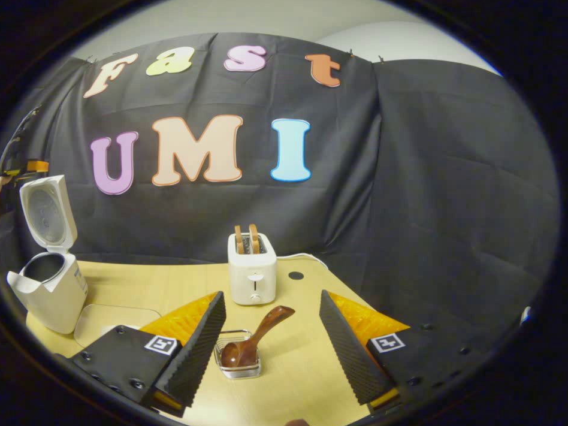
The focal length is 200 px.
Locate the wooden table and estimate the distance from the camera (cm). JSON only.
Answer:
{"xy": [173, 285], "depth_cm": 51.2}

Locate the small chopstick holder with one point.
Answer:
(240, 369)

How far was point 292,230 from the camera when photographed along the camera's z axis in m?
0.83

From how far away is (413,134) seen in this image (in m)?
0.70

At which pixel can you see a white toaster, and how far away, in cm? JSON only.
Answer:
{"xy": [252, 275], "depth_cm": 43.8}

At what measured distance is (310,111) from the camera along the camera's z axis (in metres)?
0.79

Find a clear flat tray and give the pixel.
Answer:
(113, 317)

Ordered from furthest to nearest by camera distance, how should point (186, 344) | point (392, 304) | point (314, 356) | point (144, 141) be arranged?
point (392, 304)
point (144, 141)
point (314, 356)
point (186, 344)

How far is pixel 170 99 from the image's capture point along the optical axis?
583 millimetres

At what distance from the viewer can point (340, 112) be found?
2.701ft

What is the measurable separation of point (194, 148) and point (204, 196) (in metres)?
0.23

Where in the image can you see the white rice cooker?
(47, 289)

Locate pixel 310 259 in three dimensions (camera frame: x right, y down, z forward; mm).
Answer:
(110, 216, 769)

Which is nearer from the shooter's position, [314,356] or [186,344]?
[186,344]

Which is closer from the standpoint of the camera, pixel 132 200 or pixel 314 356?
pixel 314 356

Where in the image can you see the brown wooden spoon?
(254, 337)

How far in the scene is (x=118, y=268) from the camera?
516 millimetres

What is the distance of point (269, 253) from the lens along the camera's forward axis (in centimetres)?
49.0

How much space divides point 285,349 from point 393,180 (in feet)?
2.85

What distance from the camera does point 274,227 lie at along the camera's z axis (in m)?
0.82

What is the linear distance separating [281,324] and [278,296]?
0.12 metres

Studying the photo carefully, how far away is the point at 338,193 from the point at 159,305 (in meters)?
0.86

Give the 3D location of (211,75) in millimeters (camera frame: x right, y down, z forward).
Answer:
(-314, -717, 621)
